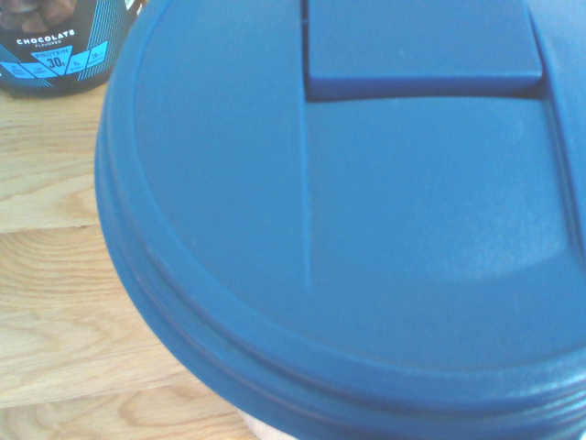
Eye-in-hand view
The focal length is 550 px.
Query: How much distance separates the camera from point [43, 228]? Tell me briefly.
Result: Estimated at 32.3cm.
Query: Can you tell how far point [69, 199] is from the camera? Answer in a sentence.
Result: The camera is 33.3cm from point [69, 199].
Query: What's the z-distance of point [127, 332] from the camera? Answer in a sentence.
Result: It's roughly 29.5cm from the lens.
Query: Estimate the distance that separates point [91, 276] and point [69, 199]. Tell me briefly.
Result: 5.4cm or so.
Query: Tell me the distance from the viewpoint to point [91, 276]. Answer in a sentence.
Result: It's roughly 31.0cm from the lens.
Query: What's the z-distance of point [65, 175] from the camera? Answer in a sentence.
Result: It's roughly 34.1cm from the lens.
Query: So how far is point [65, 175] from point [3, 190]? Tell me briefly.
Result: Approximately 3.6cm.
